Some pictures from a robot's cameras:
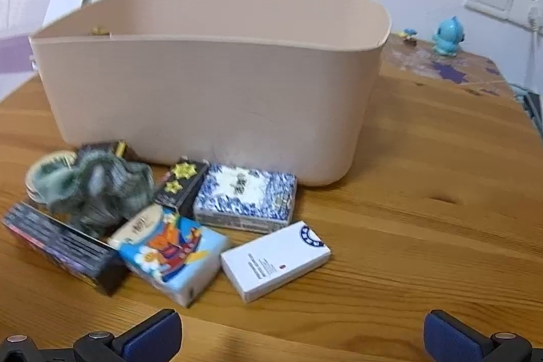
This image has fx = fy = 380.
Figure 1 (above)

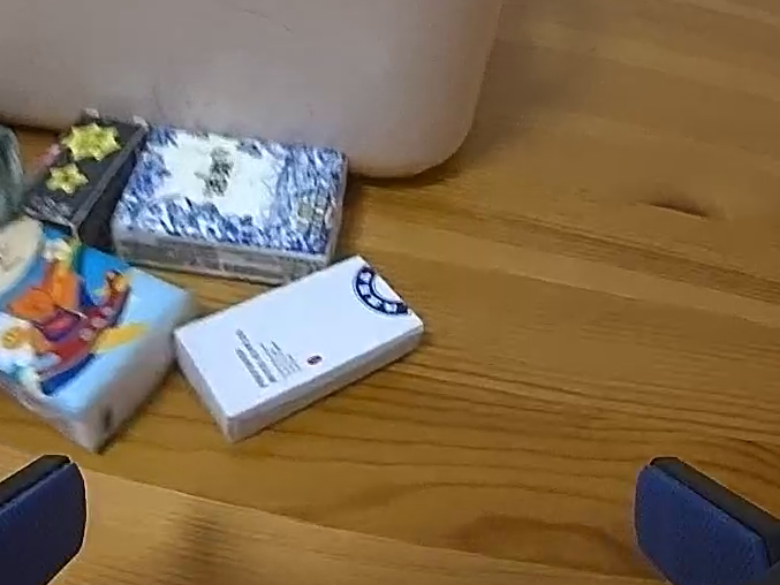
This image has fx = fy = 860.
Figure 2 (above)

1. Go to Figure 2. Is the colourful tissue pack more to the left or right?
Left.
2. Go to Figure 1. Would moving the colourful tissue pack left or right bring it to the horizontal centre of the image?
Right.
